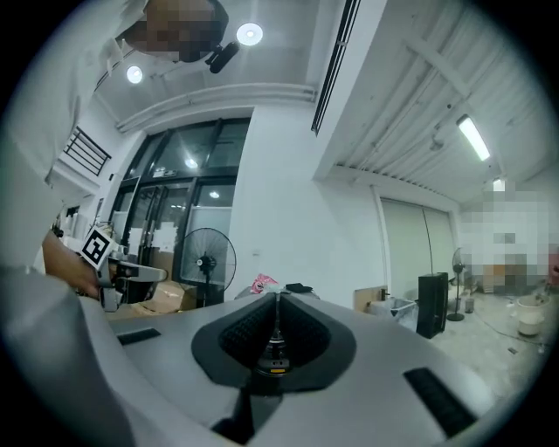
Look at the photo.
Operator: Where along the depth axis is pixel x=328, y=266, counting from the camera? A rough figure will do. Spell it out.
Robot: one hundred sixty-nine centimetres
Operator: Could you estimate how far pixel x=226, y=133 is from the camera? A rough figure will do. Spell it out.
Robot: two hundred eighty centimetres
Operator: Pixel x=321, y=247 further away than pixel x=208, y=221? Answer yes or no.
Robot: no
Operator: is the camera less than 300 centimetres away from pixel x=317, y=244
Answer yes or no.
Robot: yes
